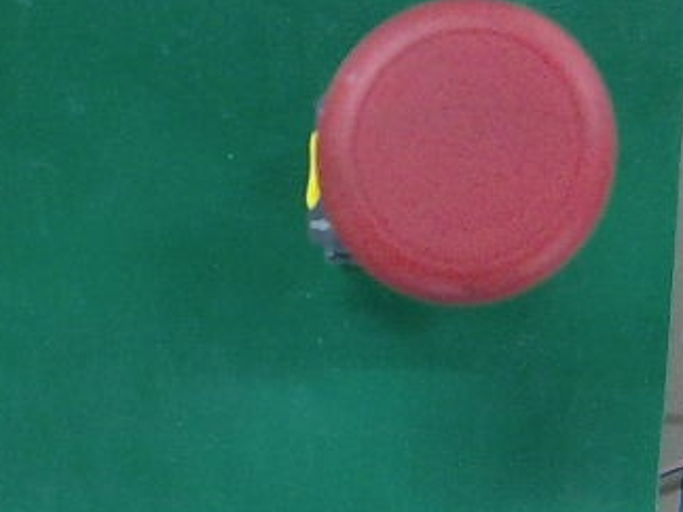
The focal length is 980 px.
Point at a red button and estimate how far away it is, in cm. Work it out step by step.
Position in the image: (466, 123)
Endpoints: (320, 150), (616, 150)
Size in the image = 616 − 320 = 296 px
Actual size ≈ 4.3 cm
Depth = focal length × actual size ÷ size in the image = 980 × 4.3 ÷ 296 = 14.2 cm
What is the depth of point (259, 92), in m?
0.191
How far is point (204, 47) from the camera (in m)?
0.190
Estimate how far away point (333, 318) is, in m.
0.197
